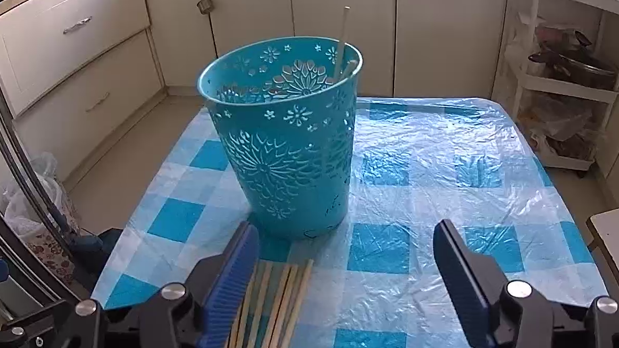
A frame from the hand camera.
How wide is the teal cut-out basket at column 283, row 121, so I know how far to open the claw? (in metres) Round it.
0.11 m wide.

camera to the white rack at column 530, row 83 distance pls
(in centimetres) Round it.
Maybe 77 cm.

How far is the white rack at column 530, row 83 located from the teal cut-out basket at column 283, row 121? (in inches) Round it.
roughly 32 in

